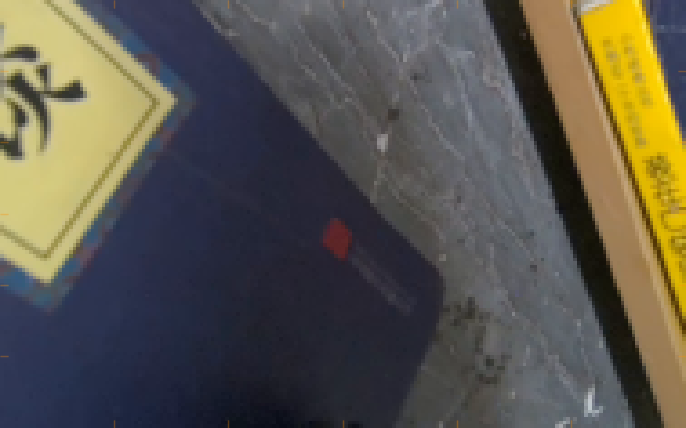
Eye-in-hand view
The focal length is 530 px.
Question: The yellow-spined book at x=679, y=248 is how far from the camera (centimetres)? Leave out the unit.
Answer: 13.3

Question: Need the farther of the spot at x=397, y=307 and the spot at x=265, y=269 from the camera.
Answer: spot at x=397, y=307

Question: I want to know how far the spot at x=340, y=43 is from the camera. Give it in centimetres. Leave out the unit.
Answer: 12.0

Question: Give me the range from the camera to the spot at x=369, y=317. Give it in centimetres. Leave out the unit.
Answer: 12.4

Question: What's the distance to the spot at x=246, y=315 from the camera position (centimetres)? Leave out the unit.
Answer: 10.2

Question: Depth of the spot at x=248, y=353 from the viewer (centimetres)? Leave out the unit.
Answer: 10.3

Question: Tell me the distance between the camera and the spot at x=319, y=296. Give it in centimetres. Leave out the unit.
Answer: 11.4

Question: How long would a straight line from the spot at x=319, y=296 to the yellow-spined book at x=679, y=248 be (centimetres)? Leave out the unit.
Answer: 9.2

